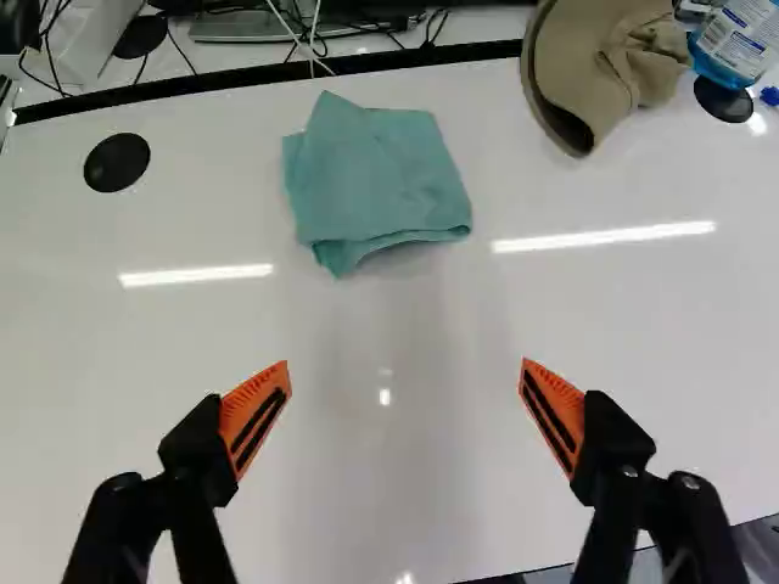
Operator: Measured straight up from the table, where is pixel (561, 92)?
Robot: around 0.7 in
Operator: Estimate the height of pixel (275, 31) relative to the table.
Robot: around 0.7 in
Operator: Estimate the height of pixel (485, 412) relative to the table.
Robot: around 0.0 in
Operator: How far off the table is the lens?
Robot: around 12.3 in
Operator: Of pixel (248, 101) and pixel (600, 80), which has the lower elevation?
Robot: pixel (248, 101)
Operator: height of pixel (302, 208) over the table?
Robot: around 1.0 in
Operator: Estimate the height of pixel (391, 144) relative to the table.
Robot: around 1.0 in
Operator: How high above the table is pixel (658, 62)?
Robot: around 1.8 in
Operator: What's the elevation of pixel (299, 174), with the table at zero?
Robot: around 1.0 in
